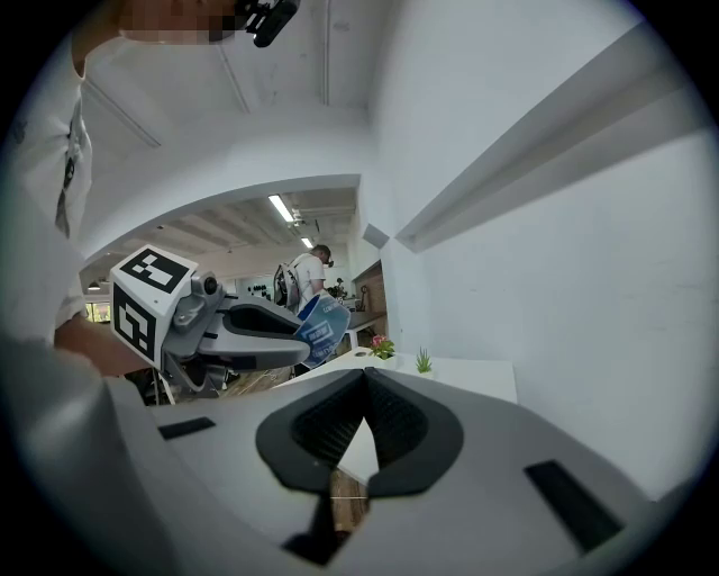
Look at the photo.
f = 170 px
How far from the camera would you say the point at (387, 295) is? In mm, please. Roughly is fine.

Roughly 1605 mm.

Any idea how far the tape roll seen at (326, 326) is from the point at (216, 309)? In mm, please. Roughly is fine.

Roughly 119 mm.

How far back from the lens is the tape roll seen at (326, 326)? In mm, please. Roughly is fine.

Close to 175 mm.

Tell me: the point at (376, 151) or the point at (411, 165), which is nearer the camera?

The point at (411, 165) is the nearer one.

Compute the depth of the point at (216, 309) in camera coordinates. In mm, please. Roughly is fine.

Roughly 144 mm from the viewpoint.

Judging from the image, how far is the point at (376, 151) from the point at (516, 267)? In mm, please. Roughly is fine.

The distance is about 1564 mm.

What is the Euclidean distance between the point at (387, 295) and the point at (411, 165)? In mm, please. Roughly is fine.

They're about 1091 mm apart.

